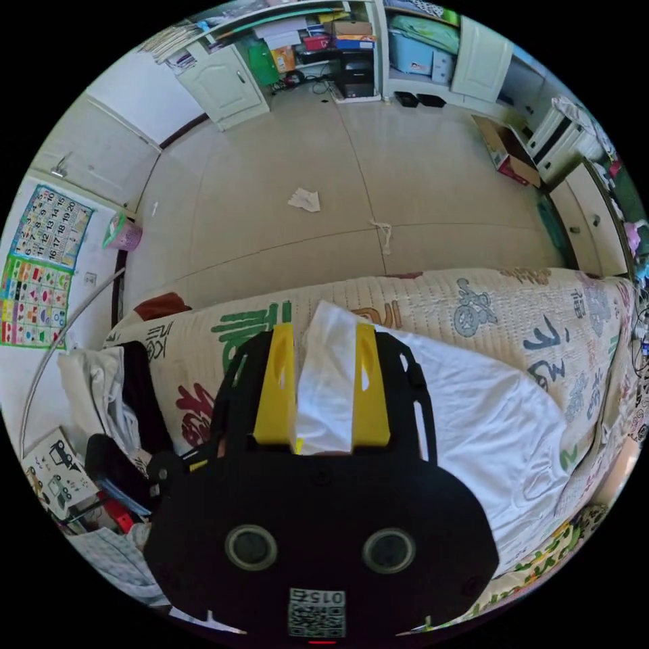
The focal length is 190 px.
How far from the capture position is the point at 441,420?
0.17 m

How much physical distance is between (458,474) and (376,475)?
23.3 centimetres

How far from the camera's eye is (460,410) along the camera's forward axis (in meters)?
0.17

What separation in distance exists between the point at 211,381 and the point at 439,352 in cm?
27.1

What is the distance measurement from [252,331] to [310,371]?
0.08 metres

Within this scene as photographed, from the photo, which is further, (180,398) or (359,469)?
(180,398)

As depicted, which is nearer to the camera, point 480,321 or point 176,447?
point 480,321

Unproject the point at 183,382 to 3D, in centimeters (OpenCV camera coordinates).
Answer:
(-20.5, 7.8, 22.2)

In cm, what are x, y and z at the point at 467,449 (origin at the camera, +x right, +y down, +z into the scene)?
(16.9, 14.3, 15.8)

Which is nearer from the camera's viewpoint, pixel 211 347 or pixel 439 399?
pixel 439 399

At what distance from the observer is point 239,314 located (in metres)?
0.22

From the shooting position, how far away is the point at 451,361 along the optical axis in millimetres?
172

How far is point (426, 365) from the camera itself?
176 mm

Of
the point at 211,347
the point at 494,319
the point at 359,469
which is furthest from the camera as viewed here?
the point at 211,347

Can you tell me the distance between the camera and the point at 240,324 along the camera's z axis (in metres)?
0.22

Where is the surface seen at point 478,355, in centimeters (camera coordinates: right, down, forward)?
(16.9, 2.9, 16.6)

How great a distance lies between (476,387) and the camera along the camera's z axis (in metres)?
0.16

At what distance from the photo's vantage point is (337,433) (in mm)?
185

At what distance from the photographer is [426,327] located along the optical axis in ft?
0.59

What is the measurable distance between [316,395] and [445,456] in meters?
0.17

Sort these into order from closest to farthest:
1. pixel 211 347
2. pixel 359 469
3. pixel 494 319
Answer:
pixel 359 469 → pixel 494 319 → pixel 211 347

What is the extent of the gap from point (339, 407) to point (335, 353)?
0.06 m

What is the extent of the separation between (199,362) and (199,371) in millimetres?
13
